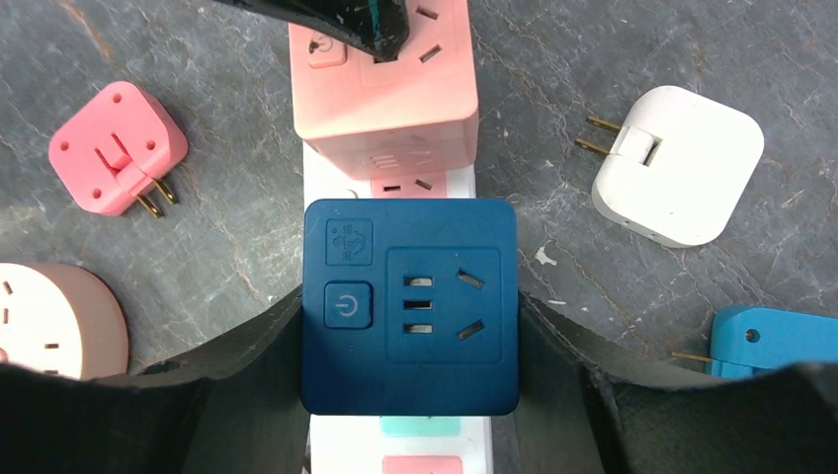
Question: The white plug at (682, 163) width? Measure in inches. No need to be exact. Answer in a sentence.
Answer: The true width of the white plug at (682, 163) is 2 in.

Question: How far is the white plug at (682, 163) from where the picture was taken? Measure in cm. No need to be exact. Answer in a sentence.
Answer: In camera coordinates, the white plug at (682, 163) has a depth of 19 cm.

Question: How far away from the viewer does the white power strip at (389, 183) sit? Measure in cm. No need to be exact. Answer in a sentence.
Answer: The range from the camera to the white power strip at (389, 183) is 19 cm.

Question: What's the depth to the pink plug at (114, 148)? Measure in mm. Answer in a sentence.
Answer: Relative to the camera, the pink plug at (114, 148) sits at a depth of 229 mm.

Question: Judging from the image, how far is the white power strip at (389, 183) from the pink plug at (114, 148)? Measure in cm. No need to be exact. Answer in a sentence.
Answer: A string stretched from the white power strip at (389, 183) to the pink plug at (114, 148) would measure 16 cm.

